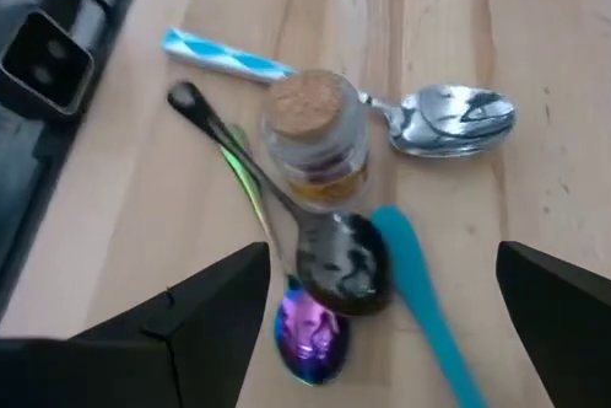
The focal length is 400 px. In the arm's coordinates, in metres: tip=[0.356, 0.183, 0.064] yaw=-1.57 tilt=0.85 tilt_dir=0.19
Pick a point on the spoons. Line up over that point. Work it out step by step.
Spoons: at (448, 116)
Spot straight below the gripper: (399, 298)
Gap right in the picture: about 0.026 m
Gap up in the picture: about 0.072 m
Picture right, in the arm's axes = (cos(yaw), sin(yaw)) = (cos(-1.57), sin(-1.57)) = (0.001, -1.000)
Picture up, in the arm's axes = (-sin(yaw), cos(yaw)) = (1.000, 0.001)
Move = gap right * picture right + gap up * picture up = 0.026 * (0.001, -1.000) + 0.072 * (1.000, 0.001) = (0.072, -0.026) m
Goal = tip + move = (0.356, 0.183) + (0.072, -0.026) = (0.428, 0.157) m
Length of the move = sqrt(0.072^2 + (-0.026)^2) = 0.077 m
Already lined up (within 0.02 m)? 0.077 >= 0.02, so no
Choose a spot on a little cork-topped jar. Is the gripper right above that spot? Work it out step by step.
Little cork-topped jar: at (315, 138)
Spot straight below the gripper: (399, 298)
Gap right in the picture: about -0.022 m
Gap up in the picture: about 0.045 m
Picture right, in the arm's axes = (cos(yaw), sin(yaw)) = (cos(-1.57), sin(-1.57)) = (0.001, -1.000)
Picture up, in the arm's axes = (-sin(yaw), cos(yaw)) = (1.000, 0.001)
Move = gap right * picture right + gap up * picture up = -0.022 * (0.001, -1.000) + 0.045 * (1.000, 0.001) = (0.045, 0.022) m
Goal = tip + move = (0.356, 0.183) + (0.045, 0.022) = (0.401, 0.205) m
Length of the move = sqrt(0.045^2 + 0.022^2) = 0.050 m
Lined up (within 0.02 m)? 0.050 >= 0.02, so no
